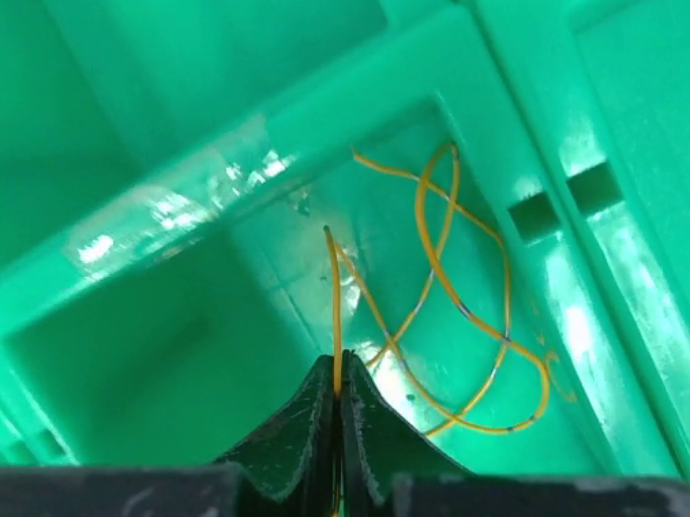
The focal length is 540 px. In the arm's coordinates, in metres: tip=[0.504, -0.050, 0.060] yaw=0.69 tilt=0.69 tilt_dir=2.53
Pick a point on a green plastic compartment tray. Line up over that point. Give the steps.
Green plastic compartment tray: pixel (645, 68)
Spot straight below the gripper: (361, 332)
Gap right in the picture ≈ 0.079 m
Gap up in the picture ≈ 0.081 m
Picture right, in the arm's axes = (cos(yaw), sin(yaw)) = (cos(0.69), sin(0.69)) = (0.771, 0.637)
Picture up, in the arm's axes = (-sin(yaw), cos(yaw)) = (-0.637, 0.771)
Move = gap right × picture right + gap up × picture up = 0.079 × (0.771, 0.637) + 0.081 × (-0.637, 0.771) = (0.009, 0.113) m
New position = tip + move = (0.504, -0.050) + (0.009, 0.113) = (0.513, 0.063) m
Length of the move = √(0.009² + 0.113²) = 0.113 m
Lined up before moving (within 0.02 m)? 0.113 ≥ 0.02, so no
